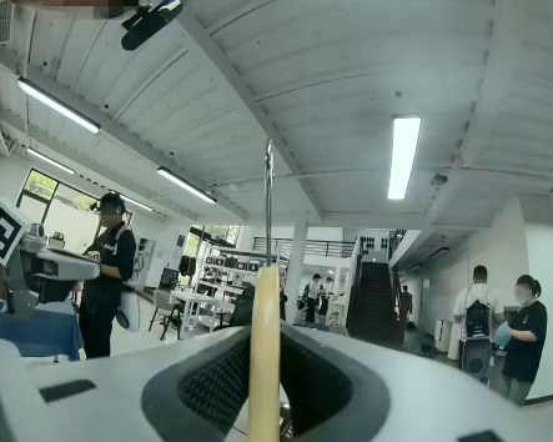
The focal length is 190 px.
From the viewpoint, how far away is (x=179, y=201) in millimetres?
4600

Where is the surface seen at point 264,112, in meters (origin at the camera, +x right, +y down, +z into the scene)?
(-0.117, -1.073, 1.747)

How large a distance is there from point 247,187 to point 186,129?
152.2 centimetres

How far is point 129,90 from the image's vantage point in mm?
1516

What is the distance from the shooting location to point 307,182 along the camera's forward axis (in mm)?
2868

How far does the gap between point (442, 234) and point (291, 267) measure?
11.223ft

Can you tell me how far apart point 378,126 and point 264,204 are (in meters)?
2.721

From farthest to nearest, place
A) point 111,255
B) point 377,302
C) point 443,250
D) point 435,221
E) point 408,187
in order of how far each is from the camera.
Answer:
point 377,302
point 443,250
point 435,221
point 408,187
point 111,255

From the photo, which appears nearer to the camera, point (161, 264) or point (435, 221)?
point (435, 221)

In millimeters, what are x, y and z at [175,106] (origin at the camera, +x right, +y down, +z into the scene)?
(-1095, -1278, 1770)

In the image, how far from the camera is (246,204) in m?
4.142

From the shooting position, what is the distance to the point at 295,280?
11.565ft

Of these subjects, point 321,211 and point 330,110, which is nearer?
point 330,110

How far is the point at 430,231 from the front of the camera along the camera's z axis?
2.940 m

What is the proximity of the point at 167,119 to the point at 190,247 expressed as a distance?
4501 millimetres

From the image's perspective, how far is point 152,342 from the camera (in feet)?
7.162

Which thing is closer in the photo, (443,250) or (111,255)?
(111,255)

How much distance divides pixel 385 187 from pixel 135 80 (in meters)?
3.357

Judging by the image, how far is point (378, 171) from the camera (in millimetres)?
2269

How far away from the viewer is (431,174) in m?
2.011

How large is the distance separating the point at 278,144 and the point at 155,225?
5389 millimetres

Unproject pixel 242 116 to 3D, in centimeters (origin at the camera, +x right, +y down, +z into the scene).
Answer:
(-34.7, -110.4, 185.3)

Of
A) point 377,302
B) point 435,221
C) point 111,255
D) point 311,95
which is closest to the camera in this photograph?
point 111,255
